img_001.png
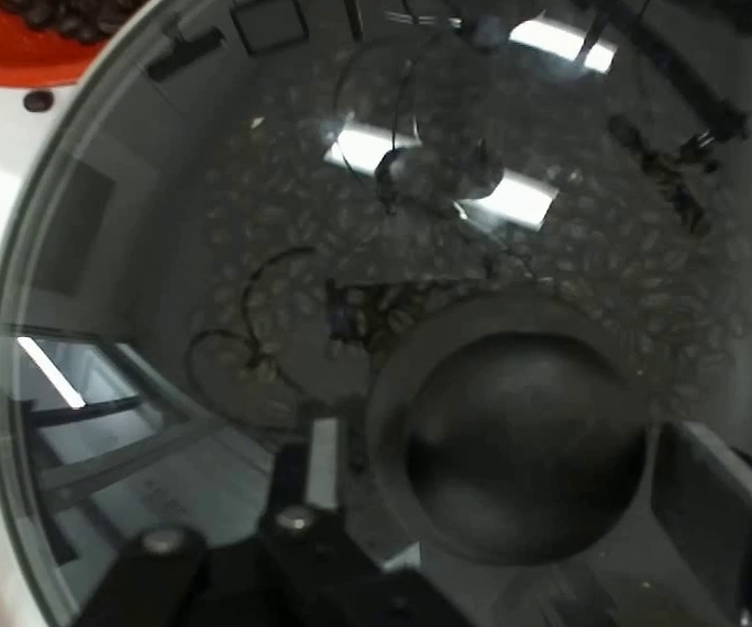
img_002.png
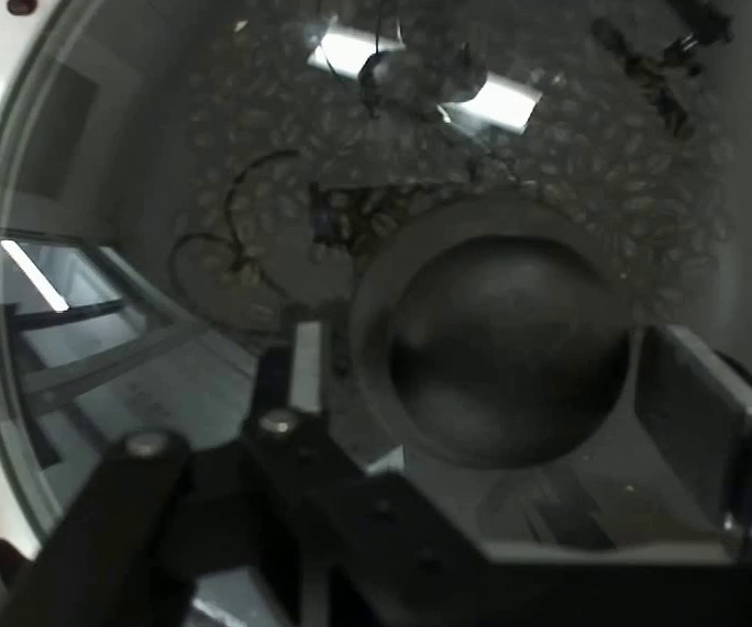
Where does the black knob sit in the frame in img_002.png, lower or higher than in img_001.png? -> Higher.
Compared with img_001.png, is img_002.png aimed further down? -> Yes.
